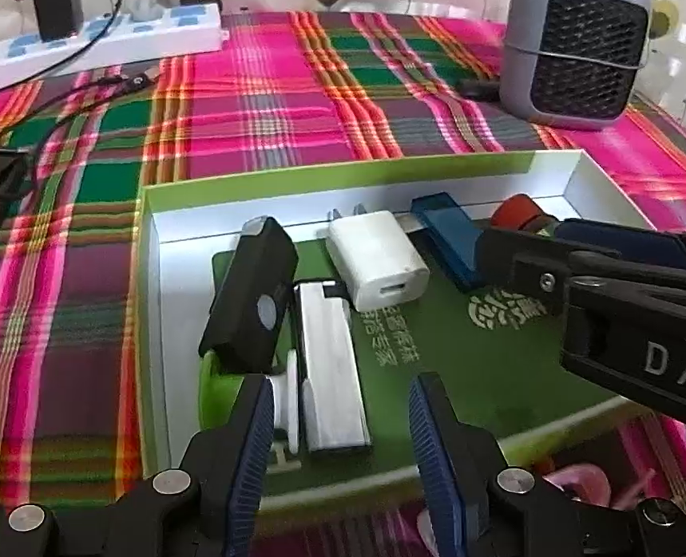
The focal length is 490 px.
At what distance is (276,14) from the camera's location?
1.537 ft

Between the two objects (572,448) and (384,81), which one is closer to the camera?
(572,448)

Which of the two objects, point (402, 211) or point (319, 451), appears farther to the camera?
point (402, 211)

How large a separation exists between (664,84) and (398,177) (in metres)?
0.663

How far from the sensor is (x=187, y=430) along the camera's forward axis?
6.48 inches

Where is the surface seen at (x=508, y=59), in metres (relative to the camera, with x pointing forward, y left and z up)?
(0.312, -0.119, 0.155)

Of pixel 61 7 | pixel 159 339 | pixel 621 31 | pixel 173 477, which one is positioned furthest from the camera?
pixel 61 7

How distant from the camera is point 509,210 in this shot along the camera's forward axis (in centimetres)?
23.0

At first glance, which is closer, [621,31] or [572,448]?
[572,448]

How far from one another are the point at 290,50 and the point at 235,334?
325 mm

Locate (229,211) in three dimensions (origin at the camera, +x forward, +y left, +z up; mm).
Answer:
(222, 52, 31)

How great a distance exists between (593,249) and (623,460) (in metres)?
0.107

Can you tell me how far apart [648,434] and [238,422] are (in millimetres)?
177

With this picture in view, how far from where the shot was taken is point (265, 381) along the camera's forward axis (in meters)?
0.114

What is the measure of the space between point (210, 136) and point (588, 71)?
10.54 inches

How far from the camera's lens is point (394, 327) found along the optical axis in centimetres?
20.3

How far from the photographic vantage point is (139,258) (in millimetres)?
175

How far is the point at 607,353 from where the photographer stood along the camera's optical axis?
78mm

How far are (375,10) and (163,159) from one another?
35.8 centimetres

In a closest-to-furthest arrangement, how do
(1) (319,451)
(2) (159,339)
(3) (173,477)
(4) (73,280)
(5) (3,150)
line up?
(3) (173,477), (1) (319,451), (2) (159,339), (4) (73,280), (5) (3,150)

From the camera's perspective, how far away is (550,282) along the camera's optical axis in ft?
0.403

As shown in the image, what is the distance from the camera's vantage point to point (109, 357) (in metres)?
0.182

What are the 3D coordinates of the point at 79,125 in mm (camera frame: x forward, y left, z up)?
(297, 184, 106)
